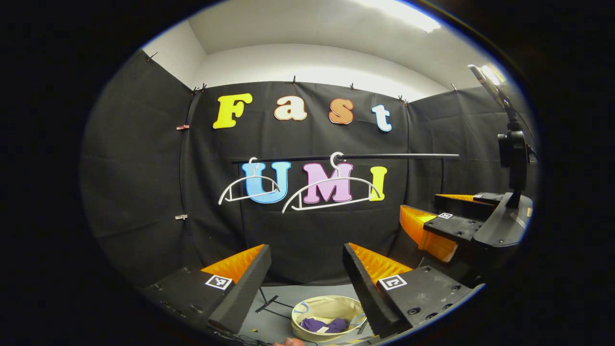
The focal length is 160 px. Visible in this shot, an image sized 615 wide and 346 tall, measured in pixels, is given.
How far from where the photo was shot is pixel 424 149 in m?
0.986

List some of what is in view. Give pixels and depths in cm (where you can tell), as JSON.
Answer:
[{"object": "round laundry hamper", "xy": [331, 305]}, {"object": "rail", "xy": [348, 156], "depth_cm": 49.1}, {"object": "purple clothes", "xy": [323, 324]}, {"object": "grey floor", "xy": [278, 322]}]

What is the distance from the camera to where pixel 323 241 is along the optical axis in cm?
106.3

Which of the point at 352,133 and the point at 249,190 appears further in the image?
the point at 352,133

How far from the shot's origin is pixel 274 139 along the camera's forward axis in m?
1.023

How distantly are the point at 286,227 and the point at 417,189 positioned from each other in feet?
3.768

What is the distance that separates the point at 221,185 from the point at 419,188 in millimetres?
1587

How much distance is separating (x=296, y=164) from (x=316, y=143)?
0.728 feet

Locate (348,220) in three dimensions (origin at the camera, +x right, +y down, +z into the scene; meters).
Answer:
(0.313, 0.396, 1.089)

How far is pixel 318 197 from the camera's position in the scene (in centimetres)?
105.0

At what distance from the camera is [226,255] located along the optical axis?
0.959 meters

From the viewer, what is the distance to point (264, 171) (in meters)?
1.002

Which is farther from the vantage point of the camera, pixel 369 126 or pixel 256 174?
pixel 369 126

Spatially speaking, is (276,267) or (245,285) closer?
(245,285)

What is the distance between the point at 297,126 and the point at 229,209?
83.5cm

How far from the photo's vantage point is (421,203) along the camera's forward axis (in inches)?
41.17

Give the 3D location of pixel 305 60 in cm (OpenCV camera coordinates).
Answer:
(-1.5, -137.2, 120.0)

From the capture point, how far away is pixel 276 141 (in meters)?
1.026
